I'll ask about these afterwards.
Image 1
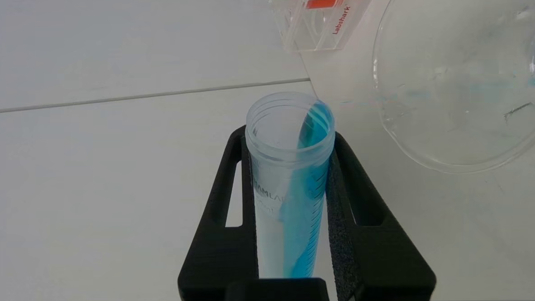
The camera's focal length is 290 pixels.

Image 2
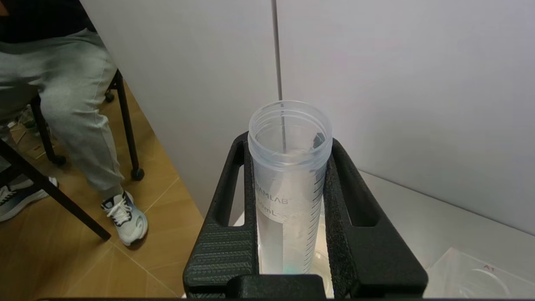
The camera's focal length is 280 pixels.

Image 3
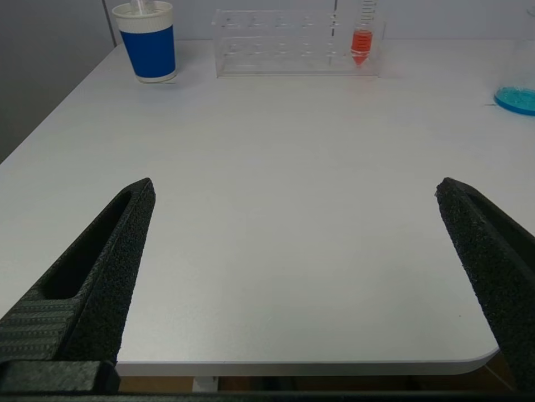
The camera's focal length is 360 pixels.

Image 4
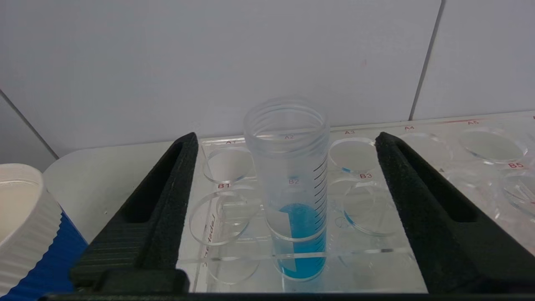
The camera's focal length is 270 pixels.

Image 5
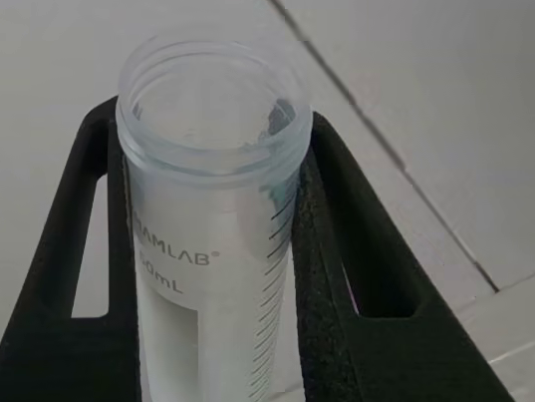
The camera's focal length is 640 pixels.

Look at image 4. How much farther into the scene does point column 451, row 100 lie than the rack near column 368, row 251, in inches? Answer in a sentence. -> From the camera, point column 451, row 100 is more distant than the rack near column 368, row 251 by 3.9 inches.
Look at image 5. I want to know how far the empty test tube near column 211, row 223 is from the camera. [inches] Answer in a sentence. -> The distance between the lens and the empty test tube near column 211, row 223 is 4.4 inches.
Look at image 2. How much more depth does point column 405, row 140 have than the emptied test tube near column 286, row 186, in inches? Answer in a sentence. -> Seen from the camera, point column 405, row 140 lies further off than the emptied test tube near column 286, row 186 by about 7.6 inches.
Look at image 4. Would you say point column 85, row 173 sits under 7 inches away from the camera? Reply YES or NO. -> NO.
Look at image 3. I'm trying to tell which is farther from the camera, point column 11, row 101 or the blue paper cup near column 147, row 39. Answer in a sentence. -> Of the two, point column 11, row 101 and the blue paper cup near column 147, row 39, the farther is point column 11, row 101.
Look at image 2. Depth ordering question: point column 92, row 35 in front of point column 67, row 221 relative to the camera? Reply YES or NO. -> YES.
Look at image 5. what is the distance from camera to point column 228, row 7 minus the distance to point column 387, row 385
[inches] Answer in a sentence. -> The depth offset of point column 228, row 7 relative to point column 387, row 385 is 11.4 inches.
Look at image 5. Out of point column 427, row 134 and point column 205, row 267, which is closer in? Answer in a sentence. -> Checking point column 427, row 134 against point column 205, row 267, the one with less depth is point column 205, row 267.
